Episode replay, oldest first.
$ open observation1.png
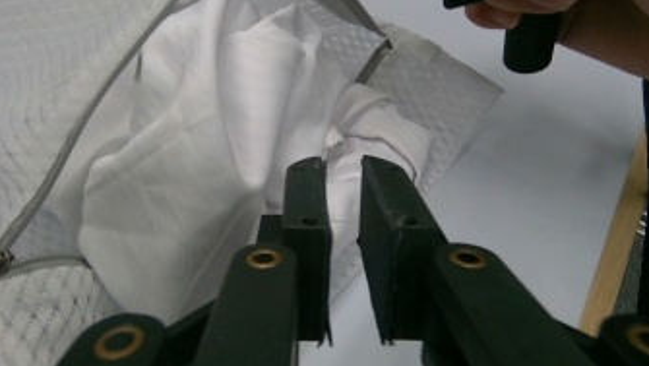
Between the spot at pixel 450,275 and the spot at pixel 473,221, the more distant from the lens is the spot at pixel 473,221.
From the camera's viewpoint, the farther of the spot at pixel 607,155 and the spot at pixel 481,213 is the spot at pixel 607,155.
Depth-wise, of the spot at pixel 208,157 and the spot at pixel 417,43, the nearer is the spot at pixel 208,157.
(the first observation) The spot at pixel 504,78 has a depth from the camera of 308 mm.
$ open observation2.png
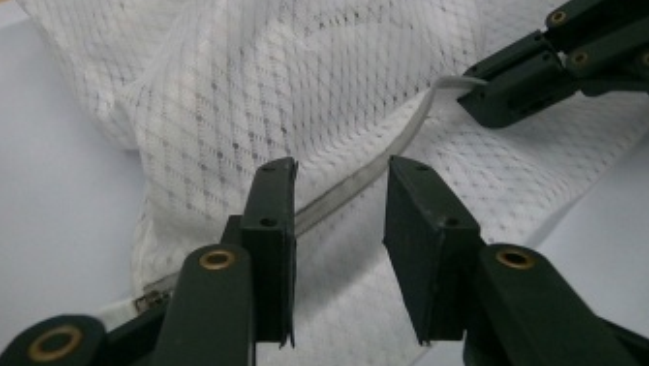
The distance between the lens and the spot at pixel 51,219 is 178 mm.
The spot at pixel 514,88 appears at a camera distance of 178 mm.
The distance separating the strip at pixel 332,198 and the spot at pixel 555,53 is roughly 110 mm.
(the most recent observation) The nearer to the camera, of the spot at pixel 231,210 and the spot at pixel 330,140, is the spot at pixel 231,210.
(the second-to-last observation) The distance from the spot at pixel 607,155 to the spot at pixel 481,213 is 104 mm.
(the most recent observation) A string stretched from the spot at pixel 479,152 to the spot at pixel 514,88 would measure 32 mm.
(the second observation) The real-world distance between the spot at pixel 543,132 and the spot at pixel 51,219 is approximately 227 mm.
